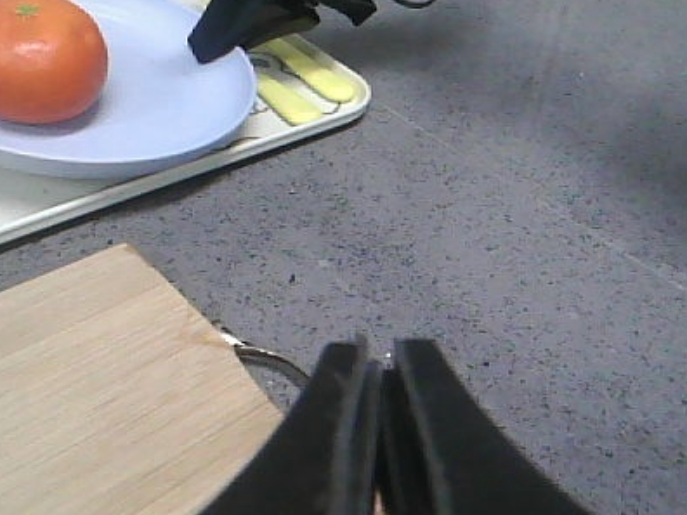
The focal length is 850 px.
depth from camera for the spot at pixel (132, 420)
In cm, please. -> In camera coordinates, the spot at pixel (132, 420) has a depth of 32.0 cm.
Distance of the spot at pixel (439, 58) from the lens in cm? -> The range from the camera to the spot at pixel (439, 58) is 60.8 cm.
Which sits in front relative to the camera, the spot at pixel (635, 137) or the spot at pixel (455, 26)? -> Of the two, the spot at pixel (635, 137) and the spot at pixel (455, 26), the one nearest the camera is the spot at pixel (635, 137).
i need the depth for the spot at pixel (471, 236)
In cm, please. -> The camera sees the spot at pixel (471, 236) at a depth of 44.9 cm.
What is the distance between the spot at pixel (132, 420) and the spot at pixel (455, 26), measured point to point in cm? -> Straight-line distance, the spot at pixel (132, 420) to the spot at pixel (455, 26): 44.2 cm.
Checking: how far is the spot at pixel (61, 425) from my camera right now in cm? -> In this image, the depth of the spot at pixel (61, 425) is roughly 31.6 cm.
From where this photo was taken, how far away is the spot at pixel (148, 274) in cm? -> Seen from the camera, the spot at pixel (148, 274) lies at a depth of 38.0 cm.
